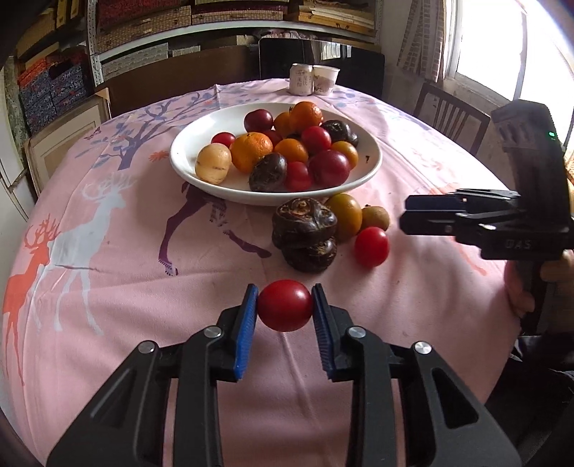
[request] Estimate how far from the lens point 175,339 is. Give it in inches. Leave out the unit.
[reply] 4.8
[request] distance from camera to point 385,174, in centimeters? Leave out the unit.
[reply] 26.0
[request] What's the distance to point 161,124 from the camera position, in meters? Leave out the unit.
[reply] 0.366
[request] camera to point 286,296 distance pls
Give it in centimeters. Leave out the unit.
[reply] 10.8
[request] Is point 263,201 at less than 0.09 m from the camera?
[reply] No.
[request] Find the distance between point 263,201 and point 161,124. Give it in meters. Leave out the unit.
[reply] 0.369
